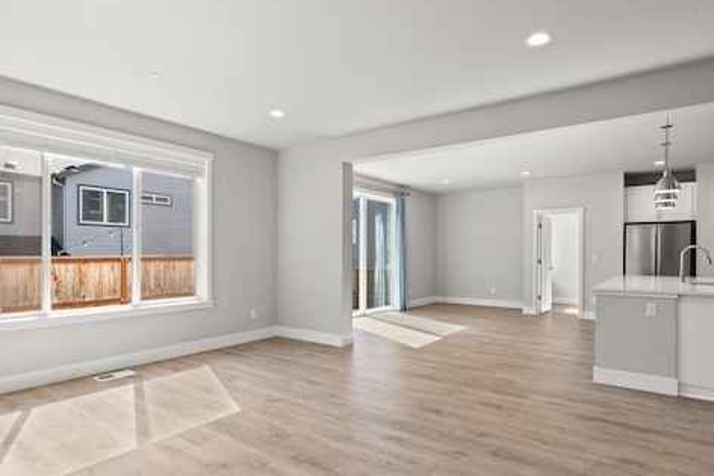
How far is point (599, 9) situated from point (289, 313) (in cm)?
478

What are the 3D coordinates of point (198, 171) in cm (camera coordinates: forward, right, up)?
(524, -194, 80)

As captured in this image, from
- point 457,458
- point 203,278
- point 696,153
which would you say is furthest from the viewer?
point 696,153

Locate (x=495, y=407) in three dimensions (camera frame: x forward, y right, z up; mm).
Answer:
(3247, 1114, -1367)

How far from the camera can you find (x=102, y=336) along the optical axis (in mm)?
4248

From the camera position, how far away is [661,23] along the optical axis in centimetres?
273

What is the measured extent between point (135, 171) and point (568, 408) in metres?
4.89

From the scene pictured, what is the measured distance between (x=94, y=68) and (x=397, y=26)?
2468 millimetres

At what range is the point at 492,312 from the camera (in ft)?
28.0

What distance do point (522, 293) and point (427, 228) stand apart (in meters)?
2.58

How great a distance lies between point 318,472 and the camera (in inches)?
89.3

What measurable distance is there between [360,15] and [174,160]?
3.19 meters

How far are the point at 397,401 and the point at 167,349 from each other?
9.34 ft

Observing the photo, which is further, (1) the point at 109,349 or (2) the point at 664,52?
(1) the point at 109,349

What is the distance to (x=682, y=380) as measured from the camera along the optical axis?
3461mm

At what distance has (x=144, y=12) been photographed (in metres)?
2.71

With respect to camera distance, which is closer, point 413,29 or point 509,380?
point 413,29

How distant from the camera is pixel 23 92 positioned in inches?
151

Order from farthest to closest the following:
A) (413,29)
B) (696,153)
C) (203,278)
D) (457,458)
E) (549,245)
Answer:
(549,245), (696,153), (203,278), (413,29), (457,458)

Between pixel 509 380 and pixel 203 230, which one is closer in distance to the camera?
pixel 509 380

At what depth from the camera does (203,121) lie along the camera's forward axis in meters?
4.86

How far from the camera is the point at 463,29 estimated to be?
9.37 ft

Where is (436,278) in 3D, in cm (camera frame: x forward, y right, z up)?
(1023, 197, -104)
